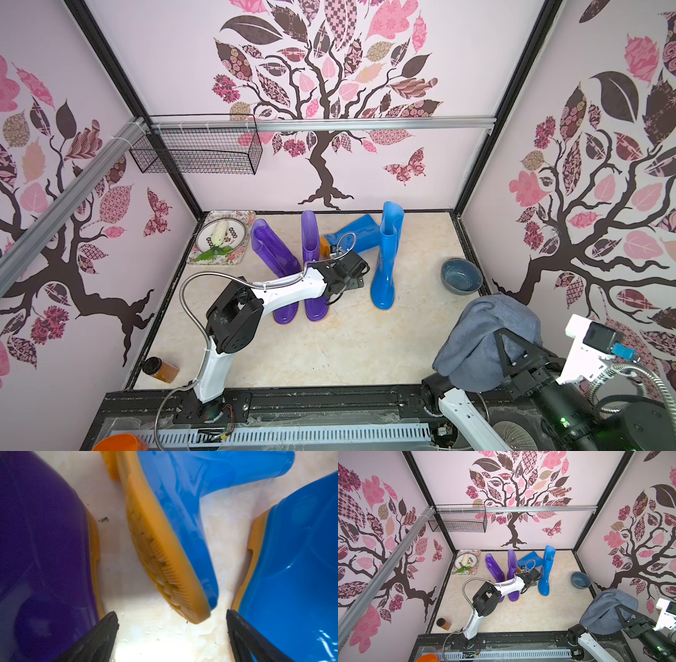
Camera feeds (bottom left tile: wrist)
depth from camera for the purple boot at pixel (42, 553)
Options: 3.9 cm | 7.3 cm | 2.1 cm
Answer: 7.3 cm
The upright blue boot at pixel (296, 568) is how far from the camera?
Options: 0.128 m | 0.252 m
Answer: 0.128 m
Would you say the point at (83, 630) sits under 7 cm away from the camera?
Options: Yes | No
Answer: No
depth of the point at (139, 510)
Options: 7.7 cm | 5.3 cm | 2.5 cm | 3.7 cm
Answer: 7.7 cm
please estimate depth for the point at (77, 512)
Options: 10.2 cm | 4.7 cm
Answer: 10.2 cm
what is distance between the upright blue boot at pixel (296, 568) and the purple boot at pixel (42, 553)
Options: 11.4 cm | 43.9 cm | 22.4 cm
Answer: 22.4 cm
